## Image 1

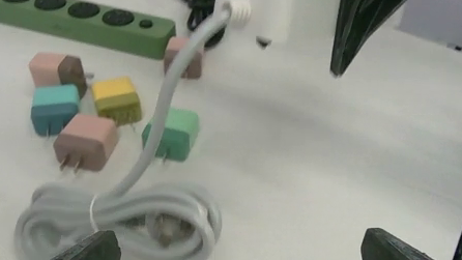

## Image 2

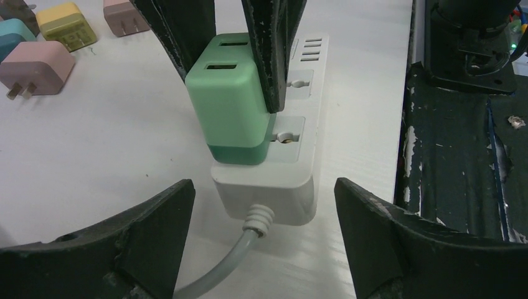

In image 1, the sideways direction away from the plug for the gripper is right.
